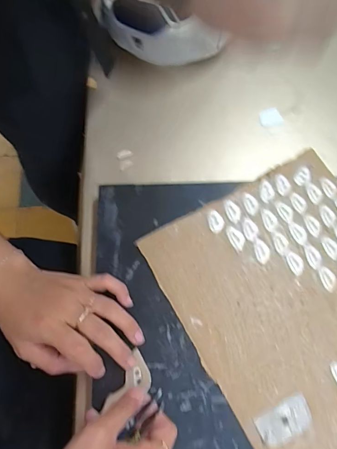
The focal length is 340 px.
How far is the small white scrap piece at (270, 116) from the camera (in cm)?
46.9
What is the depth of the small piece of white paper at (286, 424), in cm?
31.3
